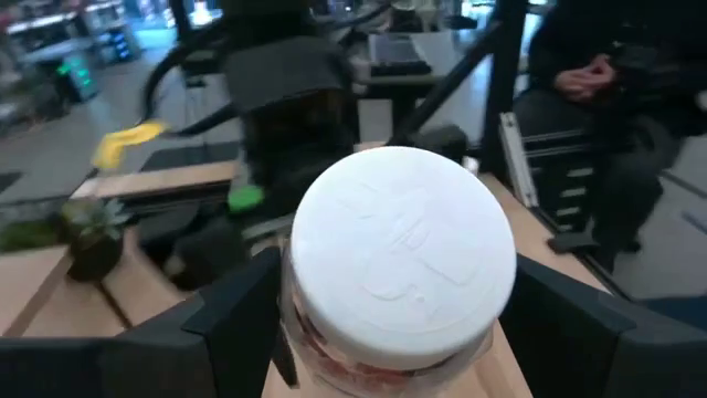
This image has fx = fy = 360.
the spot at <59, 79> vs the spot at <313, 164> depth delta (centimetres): 332.0
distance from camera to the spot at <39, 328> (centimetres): 40.1
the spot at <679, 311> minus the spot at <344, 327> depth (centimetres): 33.0
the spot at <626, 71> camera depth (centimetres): 57.0
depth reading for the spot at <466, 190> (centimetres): 8.5
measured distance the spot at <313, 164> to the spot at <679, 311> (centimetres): 46.1
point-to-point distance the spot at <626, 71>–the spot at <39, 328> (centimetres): 88.7
